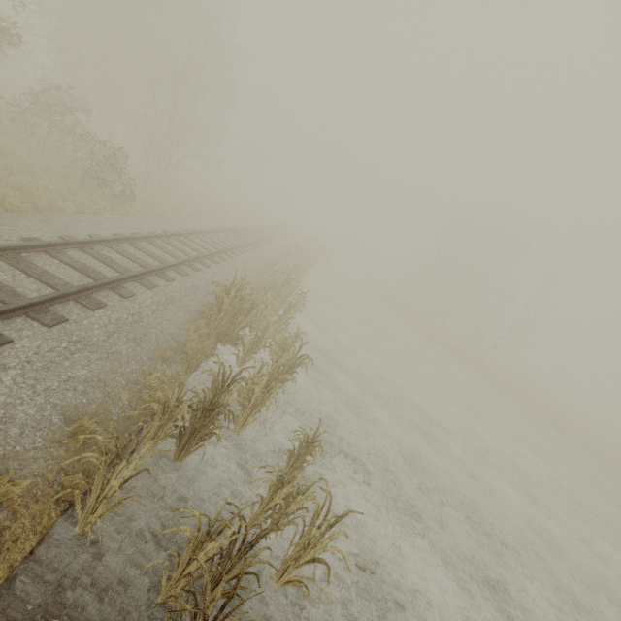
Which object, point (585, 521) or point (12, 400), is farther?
point (585, 521)

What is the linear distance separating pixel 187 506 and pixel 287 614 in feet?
6.57

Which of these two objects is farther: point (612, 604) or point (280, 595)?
point (612, 604)

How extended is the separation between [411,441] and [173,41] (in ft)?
103

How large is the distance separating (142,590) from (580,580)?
487 inches

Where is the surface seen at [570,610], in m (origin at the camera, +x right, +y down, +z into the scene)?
(6.45, 7.47, 7.72)

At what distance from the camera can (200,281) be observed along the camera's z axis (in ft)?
34.1

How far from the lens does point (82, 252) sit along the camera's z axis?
770 centimetres

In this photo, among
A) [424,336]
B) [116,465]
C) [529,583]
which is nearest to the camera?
[116,465]

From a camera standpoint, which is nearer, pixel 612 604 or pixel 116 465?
pixel 116 465

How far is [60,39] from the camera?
67.3 feet

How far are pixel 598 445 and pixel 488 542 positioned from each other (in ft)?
111

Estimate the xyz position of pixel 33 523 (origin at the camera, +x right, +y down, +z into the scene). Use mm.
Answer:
(-3030, 2330, 3396)

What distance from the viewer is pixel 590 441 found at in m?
30.7

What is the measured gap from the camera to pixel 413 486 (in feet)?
28.1

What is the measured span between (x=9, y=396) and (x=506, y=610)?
9.90 metres

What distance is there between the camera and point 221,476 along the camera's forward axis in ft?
17.9

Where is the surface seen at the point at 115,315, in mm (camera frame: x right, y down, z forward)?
(-3975, 109, 6344)

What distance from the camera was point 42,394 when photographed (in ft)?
13.9

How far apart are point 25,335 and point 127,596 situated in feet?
12.6

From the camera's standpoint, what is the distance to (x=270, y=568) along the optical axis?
15.1ft

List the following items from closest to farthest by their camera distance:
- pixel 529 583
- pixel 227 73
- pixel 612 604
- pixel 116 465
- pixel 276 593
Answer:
pixel 116 465, pixel 276 593, pixel 529 583, pixel 612 604, pixel 227 73
